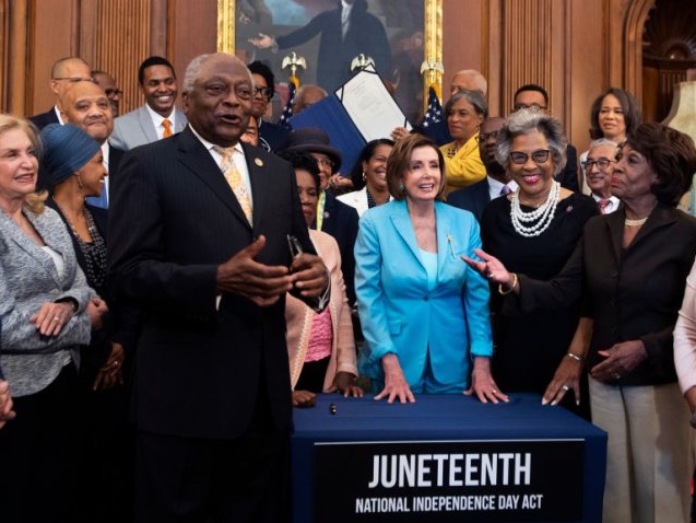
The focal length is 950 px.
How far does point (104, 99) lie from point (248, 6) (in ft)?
8.95

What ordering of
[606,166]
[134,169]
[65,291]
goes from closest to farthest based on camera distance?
[134,169] < [65,291] < [606,166]

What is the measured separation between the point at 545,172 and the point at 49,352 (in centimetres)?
198

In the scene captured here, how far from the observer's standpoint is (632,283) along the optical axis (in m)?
3.23

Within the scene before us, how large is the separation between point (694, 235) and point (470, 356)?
37.0 inches

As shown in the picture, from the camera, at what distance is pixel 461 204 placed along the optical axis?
4.74 m

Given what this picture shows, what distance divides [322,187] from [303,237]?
1.89 meters

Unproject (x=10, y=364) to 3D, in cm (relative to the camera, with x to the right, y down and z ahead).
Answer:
(-100, 31, 288)

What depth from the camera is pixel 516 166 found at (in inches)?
149

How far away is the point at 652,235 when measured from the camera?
10.8 ft

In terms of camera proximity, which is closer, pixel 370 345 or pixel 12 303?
pixel 12 303

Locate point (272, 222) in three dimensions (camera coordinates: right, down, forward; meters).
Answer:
(-0.22, -0.11, 2.74)

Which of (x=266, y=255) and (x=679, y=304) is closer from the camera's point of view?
(x=266, y=255)

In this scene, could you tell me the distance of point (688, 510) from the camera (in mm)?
3123

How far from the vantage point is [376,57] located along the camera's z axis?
23.8 ft

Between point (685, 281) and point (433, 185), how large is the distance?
101cm

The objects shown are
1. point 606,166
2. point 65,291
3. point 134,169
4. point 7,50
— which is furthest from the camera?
point 7,50

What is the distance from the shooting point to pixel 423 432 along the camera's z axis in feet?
9.18

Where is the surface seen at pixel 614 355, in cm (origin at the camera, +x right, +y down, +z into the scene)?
(89, 31, 314)

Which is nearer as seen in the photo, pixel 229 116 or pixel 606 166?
pixel 229 116

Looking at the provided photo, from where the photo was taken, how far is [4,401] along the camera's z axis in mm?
2374

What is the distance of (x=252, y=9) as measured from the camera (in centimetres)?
717

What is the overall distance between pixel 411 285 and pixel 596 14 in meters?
4.73
